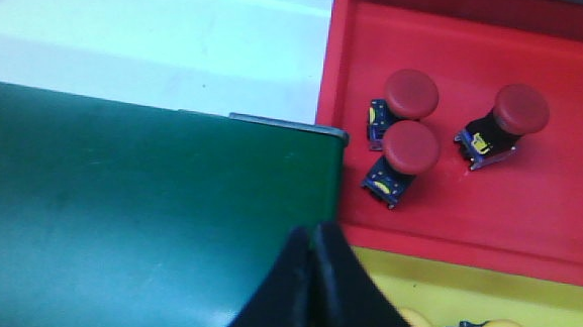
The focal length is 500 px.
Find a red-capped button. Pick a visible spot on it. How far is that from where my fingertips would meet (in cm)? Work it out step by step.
Where the fingertips would meet: pixel (324, 265), depth ≈ 11.7 cm
Red-capped button: pixel (410, 90), depth ≈ 33.5 cm
Ahead = object depth − fingertip depth = 33.5 − 11.7 = 21.8 cm
Right of the fingertips ≈ 6.3 cm
Down from the fingertips ≈ -5.8 cm
Straight-line distance = √(ahead² + right² + down²) = √(21.8² + 6.3² + (-5.8)²) = 23.4 cm
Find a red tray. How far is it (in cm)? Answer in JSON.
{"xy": [548, 213], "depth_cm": 38.8}
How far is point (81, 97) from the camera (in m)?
0.31
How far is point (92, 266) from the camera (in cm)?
27.5
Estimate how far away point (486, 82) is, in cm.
43.6
